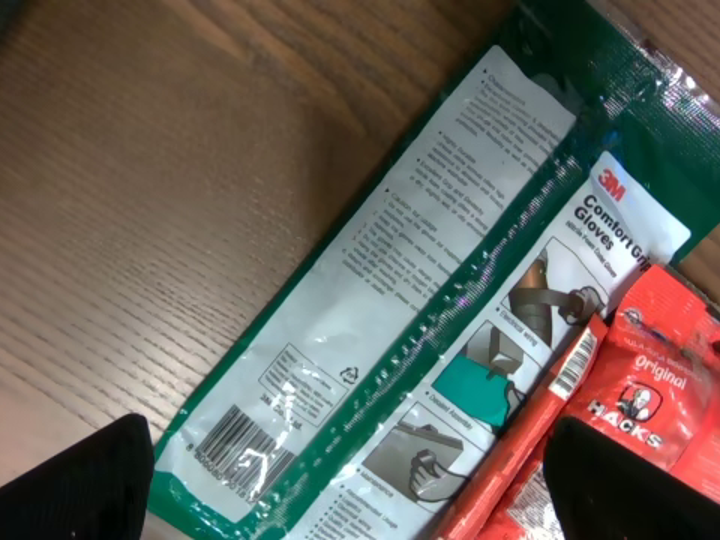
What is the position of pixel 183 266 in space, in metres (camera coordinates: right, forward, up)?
(-0.080, 0.218, 0.002)

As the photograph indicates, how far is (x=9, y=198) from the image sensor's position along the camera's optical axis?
0.21 meters

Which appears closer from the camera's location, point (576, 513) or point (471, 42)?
point (576, 513)

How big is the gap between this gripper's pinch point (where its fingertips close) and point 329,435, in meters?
0.13

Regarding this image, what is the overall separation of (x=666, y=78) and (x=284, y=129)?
171mm

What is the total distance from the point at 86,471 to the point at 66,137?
0.594 ft

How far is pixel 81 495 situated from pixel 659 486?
8.4 cm

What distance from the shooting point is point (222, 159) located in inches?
8.47

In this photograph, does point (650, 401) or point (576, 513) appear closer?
point (576, 513)

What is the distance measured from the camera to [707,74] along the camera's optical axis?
0.24m

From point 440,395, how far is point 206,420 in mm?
105

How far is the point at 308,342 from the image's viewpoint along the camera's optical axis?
0.21 meters

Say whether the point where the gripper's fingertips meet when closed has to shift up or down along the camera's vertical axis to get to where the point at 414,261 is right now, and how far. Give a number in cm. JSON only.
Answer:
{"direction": "up", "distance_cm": 3.7}

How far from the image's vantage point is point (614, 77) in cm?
21.7

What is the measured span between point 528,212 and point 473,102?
5.4 centimetres

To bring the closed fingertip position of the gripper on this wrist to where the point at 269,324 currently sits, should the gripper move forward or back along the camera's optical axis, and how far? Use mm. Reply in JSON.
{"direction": "forward", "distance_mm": 119}

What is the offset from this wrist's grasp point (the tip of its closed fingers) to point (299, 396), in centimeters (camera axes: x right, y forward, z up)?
(-2.3, 11.8, -2.2)

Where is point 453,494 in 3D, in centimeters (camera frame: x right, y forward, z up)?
(4.3, 22.6, -10.4)

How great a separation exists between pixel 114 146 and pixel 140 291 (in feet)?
0.21

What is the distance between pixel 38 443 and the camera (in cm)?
22.0

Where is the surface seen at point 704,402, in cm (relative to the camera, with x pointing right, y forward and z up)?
(15.1, 21.6, -5.8)

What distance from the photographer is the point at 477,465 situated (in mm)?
225

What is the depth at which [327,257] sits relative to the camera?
0.698 feet

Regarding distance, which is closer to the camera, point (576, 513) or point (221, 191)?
point (576, 513)

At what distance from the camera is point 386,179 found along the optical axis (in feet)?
0.70
